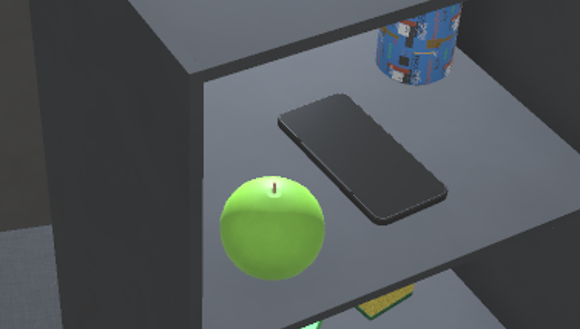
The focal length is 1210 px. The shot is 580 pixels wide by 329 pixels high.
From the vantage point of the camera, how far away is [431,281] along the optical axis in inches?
49.98

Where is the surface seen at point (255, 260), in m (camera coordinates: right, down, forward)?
(-0.025, 0.069, 0.871)

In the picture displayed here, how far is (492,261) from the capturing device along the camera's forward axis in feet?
3.970

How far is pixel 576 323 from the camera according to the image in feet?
3.678

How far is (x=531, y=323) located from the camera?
46.65 inches

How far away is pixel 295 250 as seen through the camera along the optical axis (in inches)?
34.24

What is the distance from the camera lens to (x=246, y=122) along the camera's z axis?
104.7cm

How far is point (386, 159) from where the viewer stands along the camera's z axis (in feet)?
3.306

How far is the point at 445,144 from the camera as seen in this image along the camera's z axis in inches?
40.91

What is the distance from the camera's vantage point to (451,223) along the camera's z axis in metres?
0.968
